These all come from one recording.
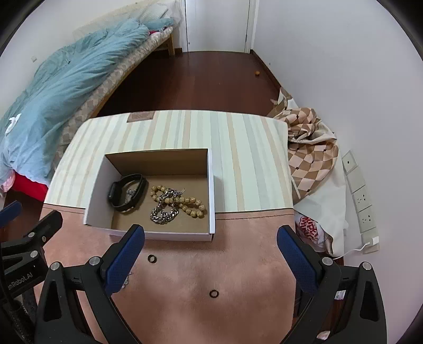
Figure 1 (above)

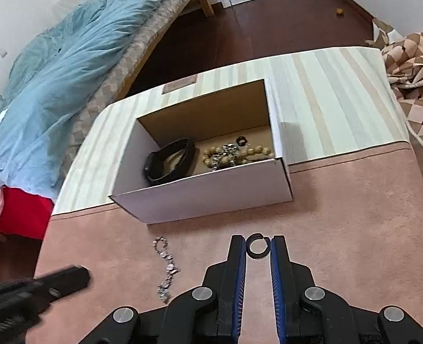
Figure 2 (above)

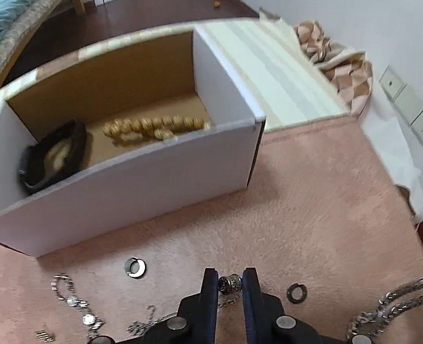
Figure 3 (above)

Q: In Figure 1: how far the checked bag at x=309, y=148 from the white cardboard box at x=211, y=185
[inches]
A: 24.3 in.
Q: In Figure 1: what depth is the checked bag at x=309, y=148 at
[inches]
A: 24.2 in.
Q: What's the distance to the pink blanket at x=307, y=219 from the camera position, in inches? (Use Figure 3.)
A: 6.5 in.
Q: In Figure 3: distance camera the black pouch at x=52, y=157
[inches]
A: 7.7 in.
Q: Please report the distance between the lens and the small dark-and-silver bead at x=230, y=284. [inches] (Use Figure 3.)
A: 5.5 in.
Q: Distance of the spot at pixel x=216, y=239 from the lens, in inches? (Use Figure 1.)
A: 9.3 in.
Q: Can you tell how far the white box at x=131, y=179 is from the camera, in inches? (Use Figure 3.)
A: 4.7 in.
